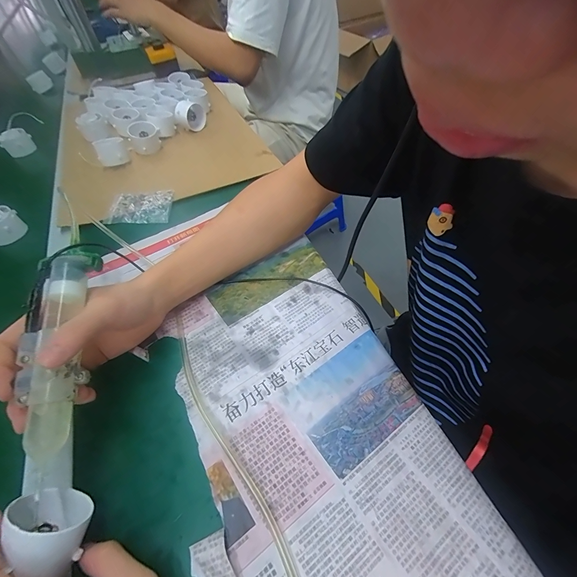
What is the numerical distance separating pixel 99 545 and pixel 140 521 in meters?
0.029

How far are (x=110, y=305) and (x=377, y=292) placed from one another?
3.650ft

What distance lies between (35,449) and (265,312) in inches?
8.58

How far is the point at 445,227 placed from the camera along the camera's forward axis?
26.4 cm

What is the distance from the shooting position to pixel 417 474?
0.243 metres

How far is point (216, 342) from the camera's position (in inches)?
12.84

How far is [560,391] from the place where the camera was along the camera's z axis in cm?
35.4

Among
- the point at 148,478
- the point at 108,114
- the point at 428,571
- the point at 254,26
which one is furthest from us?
the point at 254,26

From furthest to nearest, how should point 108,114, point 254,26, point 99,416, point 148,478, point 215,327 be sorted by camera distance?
point 254,26 → point 108,114 → point 215,327 → point 99,416 → point 148,478

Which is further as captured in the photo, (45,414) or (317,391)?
(317,391)

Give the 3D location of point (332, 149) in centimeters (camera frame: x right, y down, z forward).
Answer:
(4.9, -15.4, 33.8)

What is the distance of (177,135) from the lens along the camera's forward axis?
61.4 cm

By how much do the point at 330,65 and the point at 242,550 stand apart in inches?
43.73

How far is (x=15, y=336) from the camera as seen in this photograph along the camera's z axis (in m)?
0.243

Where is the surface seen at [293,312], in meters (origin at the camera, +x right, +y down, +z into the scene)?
(0.005, 0.028, 0.347)

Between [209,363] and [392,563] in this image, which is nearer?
[392,563]

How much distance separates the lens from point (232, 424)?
0.274 metres

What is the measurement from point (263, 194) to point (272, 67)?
0.714m

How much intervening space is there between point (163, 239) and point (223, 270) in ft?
0.446

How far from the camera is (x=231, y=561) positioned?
0.217 meters

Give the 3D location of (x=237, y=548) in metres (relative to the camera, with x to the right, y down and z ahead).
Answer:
(-0.037, 0.190, 0.222)

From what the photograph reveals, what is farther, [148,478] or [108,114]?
[108,114]

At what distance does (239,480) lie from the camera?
0.248 meters
